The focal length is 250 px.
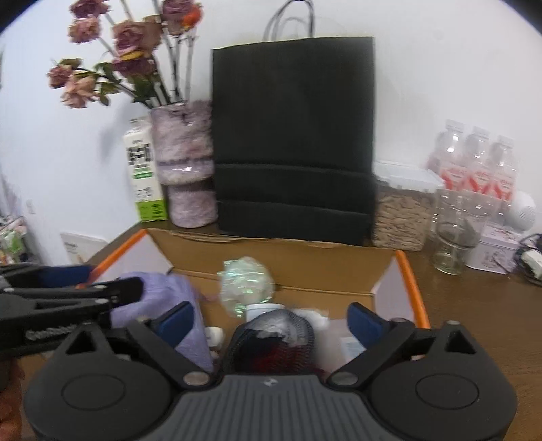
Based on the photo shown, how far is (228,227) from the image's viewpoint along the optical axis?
17.73 inches

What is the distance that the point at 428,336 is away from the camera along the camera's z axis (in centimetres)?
7.4

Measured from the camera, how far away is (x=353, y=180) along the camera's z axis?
0.347 m

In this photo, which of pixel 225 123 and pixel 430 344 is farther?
pixel 225 123

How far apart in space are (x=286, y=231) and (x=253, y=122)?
0.185 metres

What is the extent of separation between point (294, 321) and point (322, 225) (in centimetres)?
23.9

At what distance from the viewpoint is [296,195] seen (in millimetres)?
389

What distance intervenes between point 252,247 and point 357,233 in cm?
18.2

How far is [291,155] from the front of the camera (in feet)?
1.189

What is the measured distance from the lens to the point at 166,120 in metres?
0.367

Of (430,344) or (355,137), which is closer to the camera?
(430,344)

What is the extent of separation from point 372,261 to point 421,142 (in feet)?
0.943

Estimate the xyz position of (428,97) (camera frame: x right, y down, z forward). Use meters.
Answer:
(0.283, -0.267, 0.331)

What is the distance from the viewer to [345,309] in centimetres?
28.3

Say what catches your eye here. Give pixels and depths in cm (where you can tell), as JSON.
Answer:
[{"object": "box", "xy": [281, 271], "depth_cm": 30.6}, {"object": "coiled cable", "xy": [530, 261]}]

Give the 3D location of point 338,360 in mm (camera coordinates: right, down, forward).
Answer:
(45, 77, 153)

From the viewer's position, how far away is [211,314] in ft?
0.931

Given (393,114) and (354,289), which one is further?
(393,114)
